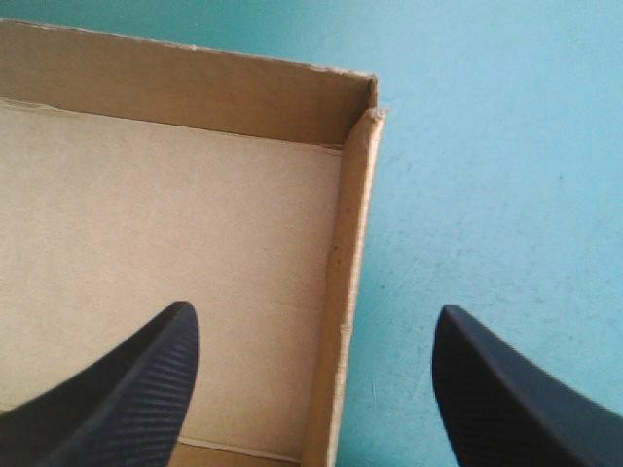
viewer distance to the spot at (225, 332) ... 28 cm
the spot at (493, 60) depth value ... 28 cm
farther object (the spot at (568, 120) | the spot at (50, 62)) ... The spot at (568, 120)
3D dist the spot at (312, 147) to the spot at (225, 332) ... 12 cm
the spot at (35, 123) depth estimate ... 29 cm
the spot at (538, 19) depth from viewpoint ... 28 cm
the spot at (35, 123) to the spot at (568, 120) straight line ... 31 cm
